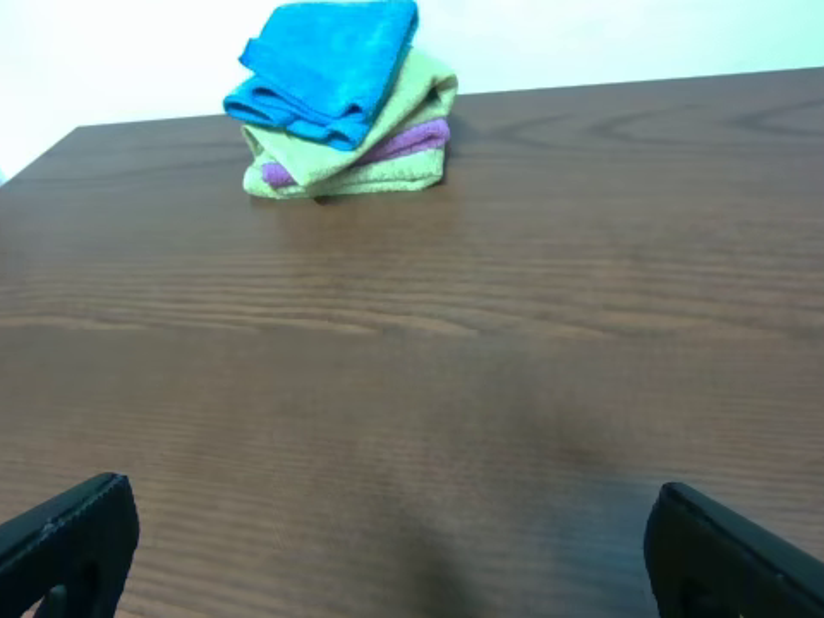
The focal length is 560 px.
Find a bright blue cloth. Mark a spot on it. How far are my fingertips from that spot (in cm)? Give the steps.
Where the fingertips would meet: pixel (382, 507), depth ~ 9.5 cm
Bright blue cloth: pixel (323, 59), depth ~ 42.9 cm
Ahead = object depth - fingertip depth = 42.9 - 9.5 = 33.4 cm
Right of the fingertips ~ -4.9 cm
Down from the fingertips ~ -22.7 cm
Distance = sqrt(ahead**2 + right**2 + down**2) = sqrt(33.4**2 + (-4.9)**2 + (-22.7)**2) = 40.7 cm
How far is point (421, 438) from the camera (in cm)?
27.6
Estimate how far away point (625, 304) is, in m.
0.321
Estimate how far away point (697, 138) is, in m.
0.445
